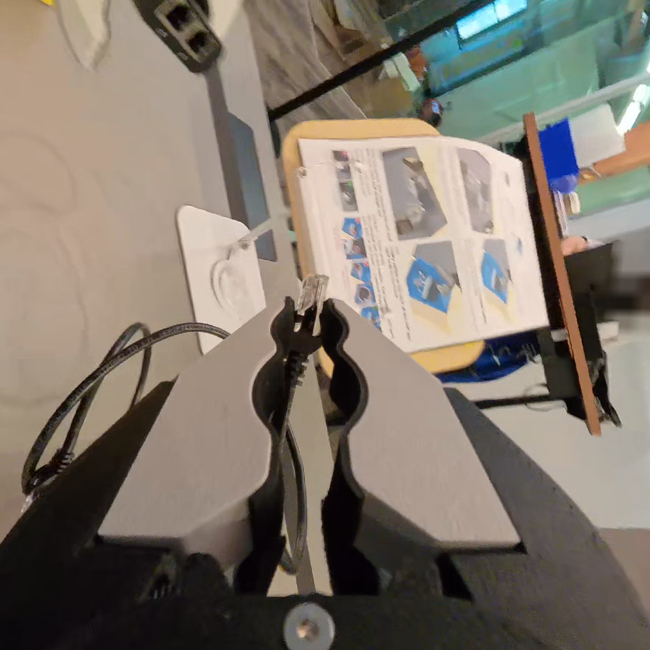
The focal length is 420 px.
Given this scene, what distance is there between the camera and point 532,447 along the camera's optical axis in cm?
433.1

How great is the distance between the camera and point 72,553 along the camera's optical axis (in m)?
0.058

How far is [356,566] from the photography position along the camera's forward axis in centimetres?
55.4

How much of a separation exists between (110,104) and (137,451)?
554 mm

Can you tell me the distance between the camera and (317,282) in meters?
0.141

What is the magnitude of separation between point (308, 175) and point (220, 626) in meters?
0.510

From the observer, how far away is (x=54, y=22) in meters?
0.450

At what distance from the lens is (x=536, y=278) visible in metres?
0.723

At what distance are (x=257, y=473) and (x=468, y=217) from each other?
23.28 inches

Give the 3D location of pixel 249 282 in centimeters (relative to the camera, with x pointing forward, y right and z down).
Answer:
(66.2, -12.4, -6.5)

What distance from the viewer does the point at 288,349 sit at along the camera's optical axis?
0.128 meters

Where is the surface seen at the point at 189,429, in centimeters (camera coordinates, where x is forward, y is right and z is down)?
(8.0, -2.7, 2.1)

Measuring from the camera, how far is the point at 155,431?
79mm

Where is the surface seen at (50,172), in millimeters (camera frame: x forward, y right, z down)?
(407, -273, -149)

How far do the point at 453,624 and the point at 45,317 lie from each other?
42.3 centimetres

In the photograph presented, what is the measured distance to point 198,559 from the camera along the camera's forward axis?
0.189 feet
